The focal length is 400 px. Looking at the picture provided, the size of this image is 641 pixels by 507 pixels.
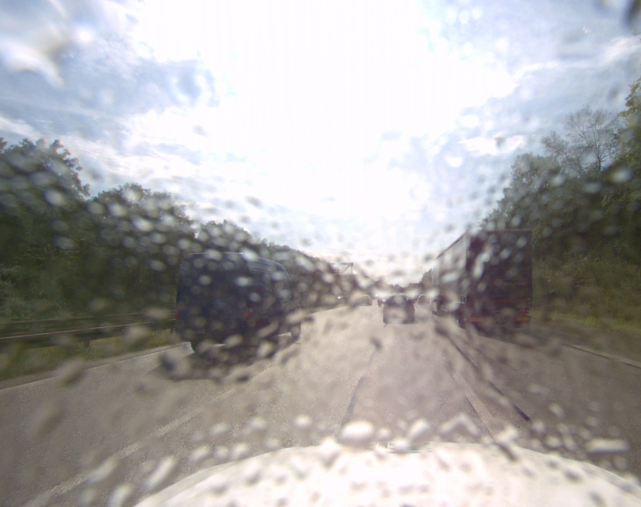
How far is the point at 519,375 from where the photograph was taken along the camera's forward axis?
6.51m

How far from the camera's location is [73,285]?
47.8 m

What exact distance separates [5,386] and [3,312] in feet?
114

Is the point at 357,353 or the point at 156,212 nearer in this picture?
the point at 357,353

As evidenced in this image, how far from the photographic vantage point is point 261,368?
851 cm

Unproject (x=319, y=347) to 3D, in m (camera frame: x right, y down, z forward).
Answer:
(0.05, 2.68, 11.36)

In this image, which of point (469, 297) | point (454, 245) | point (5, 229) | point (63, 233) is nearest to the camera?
point (469, 297)

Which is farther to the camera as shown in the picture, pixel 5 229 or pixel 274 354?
pixel 5 229

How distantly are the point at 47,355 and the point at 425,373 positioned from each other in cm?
850

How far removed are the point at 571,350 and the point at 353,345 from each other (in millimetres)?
5963

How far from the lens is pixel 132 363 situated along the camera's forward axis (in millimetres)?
9974

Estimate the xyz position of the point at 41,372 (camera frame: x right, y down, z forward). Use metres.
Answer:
(-5.62, 2.48, 9.28)

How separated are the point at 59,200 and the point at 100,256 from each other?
8975 millimetres

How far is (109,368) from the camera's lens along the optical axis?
9233 millimetres

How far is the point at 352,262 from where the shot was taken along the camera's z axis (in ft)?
261

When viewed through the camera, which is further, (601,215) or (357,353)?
(601,215)

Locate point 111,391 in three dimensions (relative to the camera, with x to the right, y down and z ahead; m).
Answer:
(-3.37, 2.29, 7.17)

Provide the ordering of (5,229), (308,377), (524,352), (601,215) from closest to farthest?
(308,377), (524,352), (601,215), (5,229)

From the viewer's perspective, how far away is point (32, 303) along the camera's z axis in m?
40.9

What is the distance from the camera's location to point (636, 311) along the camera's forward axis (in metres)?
16.4

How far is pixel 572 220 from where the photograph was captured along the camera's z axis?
32.1m

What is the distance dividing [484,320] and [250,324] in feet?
28.9

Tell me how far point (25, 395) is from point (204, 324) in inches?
133
